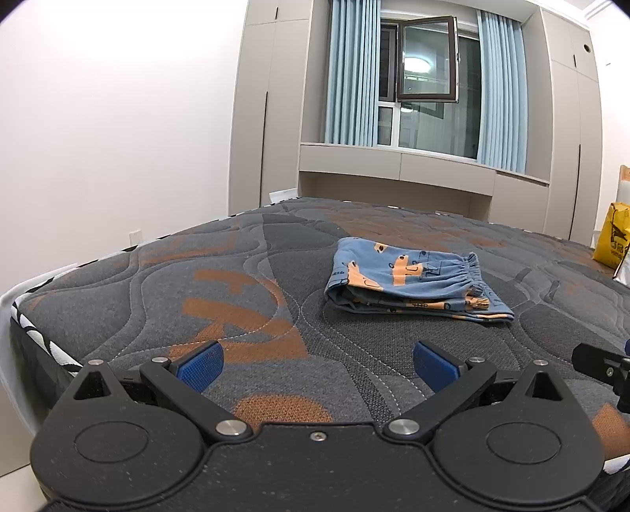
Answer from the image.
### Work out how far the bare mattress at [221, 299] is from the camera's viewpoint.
0.31 m.

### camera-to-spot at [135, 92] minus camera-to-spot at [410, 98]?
-1.04 m.

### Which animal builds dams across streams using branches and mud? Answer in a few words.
The beaver

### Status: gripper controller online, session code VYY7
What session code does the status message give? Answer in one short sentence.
The session code is VYY7.

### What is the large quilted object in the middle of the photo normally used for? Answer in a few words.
Sleeping on

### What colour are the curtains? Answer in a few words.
Light blue

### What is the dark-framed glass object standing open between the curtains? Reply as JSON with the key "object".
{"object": "window"}

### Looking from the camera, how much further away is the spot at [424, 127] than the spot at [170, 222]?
0.81 m.

